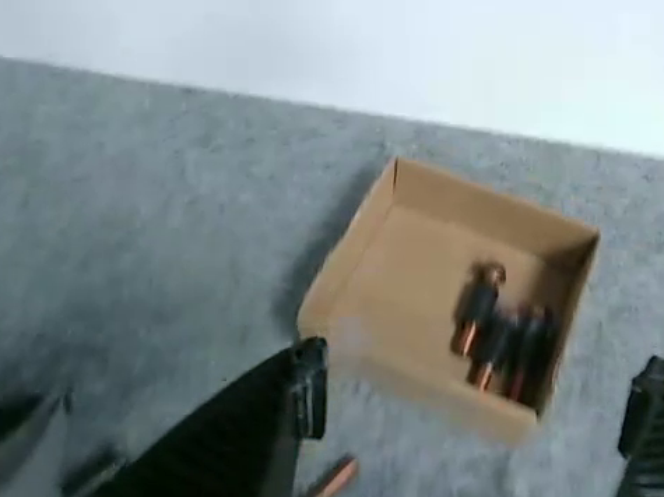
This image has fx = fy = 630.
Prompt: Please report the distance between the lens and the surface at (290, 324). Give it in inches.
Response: 17.3 inches, roughly.

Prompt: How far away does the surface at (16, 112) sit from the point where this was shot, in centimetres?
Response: I'd say 56.9 centimetres.

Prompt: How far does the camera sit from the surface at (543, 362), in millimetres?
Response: Approximately 402 millimetres.

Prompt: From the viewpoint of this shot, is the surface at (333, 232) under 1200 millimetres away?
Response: Yes

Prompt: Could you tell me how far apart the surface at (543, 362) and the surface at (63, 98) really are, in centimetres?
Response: Approximately 46.3 centimetres.

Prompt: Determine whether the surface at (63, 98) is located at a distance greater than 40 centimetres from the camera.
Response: Yes

